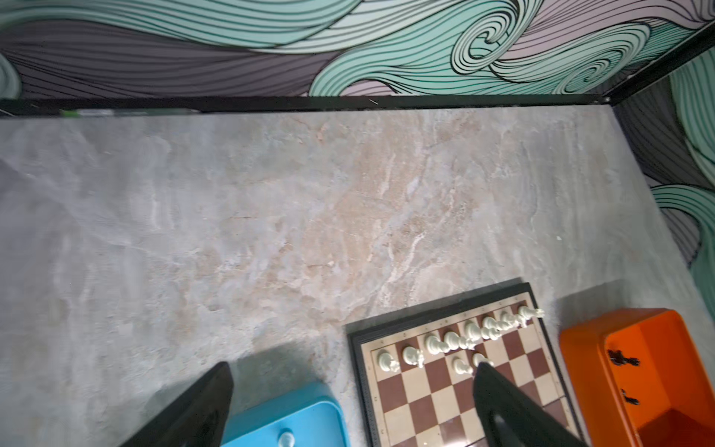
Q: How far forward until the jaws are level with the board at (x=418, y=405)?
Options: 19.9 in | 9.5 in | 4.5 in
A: 4.5 in
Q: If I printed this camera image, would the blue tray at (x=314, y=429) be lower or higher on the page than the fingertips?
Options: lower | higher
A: lower
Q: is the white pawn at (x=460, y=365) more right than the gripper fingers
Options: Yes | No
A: Yes
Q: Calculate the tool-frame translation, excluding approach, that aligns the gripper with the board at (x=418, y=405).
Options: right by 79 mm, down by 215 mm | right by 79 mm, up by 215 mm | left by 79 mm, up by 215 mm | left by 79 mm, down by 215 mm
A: right by 79 mm, down by 215 mm
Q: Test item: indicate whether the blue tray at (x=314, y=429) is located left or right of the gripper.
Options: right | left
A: left
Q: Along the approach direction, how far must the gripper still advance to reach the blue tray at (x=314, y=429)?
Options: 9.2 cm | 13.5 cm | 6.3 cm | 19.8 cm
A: 9.2 cm
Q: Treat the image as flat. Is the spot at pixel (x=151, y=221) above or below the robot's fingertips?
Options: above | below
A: above
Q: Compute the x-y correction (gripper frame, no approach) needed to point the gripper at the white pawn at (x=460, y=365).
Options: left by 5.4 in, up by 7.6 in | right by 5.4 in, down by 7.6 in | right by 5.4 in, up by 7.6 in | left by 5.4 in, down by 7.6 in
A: right by 5.4 in, down by 7.6 in
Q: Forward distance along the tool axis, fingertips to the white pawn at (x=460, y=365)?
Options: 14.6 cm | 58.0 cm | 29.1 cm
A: 14.6 cm
